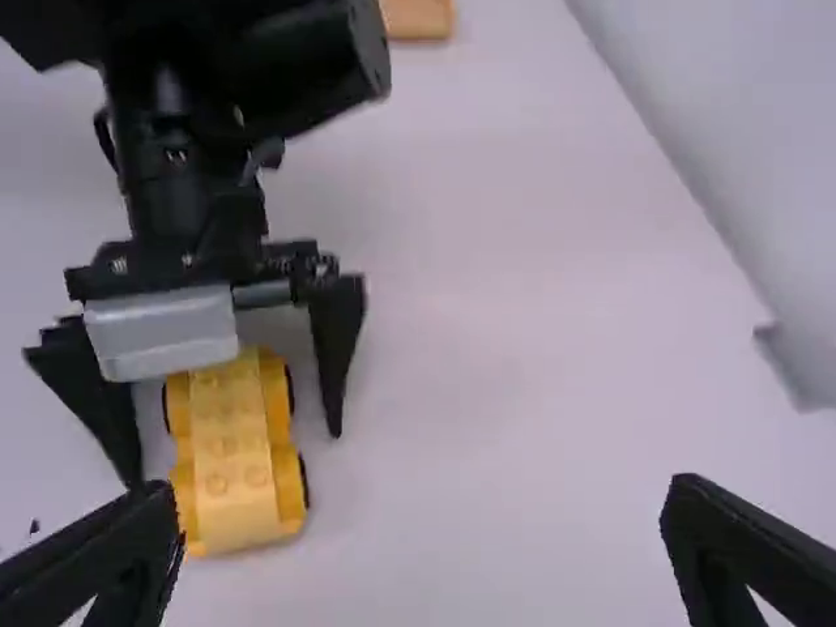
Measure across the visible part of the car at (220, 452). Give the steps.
Physical size: about 5.4 cm
Edges: (176, 460), (293, 440)
Size in pixels = sqrt((293 - 176)^2 + (460 - 440)^2) = 119 px
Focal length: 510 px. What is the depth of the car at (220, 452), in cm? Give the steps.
Distance = focal length * physical size / size in pixels = 510 * 5.4 / 119 = 23.1 cm
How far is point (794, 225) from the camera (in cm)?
39.1
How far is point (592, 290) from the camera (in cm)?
36.7
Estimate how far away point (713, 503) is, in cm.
7.9
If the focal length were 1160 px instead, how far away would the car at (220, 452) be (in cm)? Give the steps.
Distance = focal length * physical size / size in pixels = 1160 * 5.4 / 119 = 52.6 cm
